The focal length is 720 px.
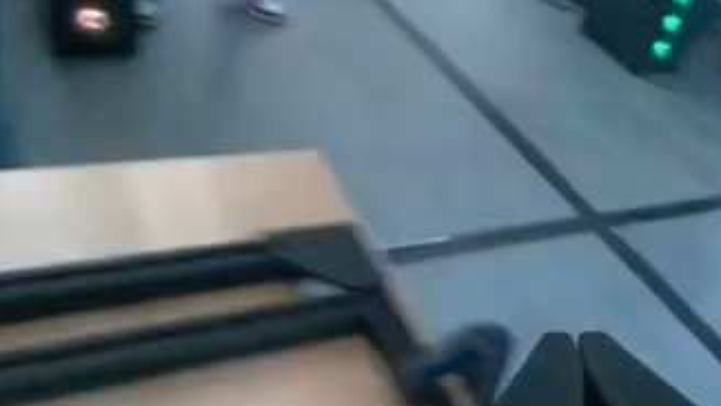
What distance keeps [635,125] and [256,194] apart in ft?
7.60

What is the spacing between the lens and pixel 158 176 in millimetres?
505

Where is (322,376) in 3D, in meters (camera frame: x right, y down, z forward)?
(-0.020, 0.098, 0.414)

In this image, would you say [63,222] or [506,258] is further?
[506,258]

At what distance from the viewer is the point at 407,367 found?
0.37m

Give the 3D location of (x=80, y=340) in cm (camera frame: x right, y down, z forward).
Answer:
(-13.7, 7.0, 38.6)

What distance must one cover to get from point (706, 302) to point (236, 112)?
1374 mm

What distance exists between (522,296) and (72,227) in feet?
4.44

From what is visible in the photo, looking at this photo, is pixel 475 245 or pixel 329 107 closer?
pixel 475 245

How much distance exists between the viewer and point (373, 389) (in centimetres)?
41.1

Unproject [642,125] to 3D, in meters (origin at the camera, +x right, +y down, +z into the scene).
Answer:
(1.034, -0.291, 2.545)

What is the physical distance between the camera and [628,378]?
0.08 m

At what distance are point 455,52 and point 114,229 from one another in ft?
7.86

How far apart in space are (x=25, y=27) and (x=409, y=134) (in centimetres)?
110.7

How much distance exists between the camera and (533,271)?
174.8cm

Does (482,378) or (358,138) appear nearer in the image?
(482,378)

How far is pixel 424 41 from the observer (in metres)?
2.77

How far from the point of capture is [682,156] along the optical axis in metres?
2.40

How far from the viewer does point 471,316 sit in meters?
1.58

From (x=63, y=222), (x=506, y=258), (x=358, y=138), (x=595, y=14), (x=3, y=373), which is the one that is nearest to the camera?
(x=3, y=373)

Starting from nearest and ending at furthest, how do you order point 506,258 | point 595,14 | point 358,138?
point 506,258 < point 358,138 < point 595,14

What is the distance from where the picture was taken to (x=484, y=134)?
2276mm

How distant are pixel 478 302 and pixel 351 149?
64.2 centimetres
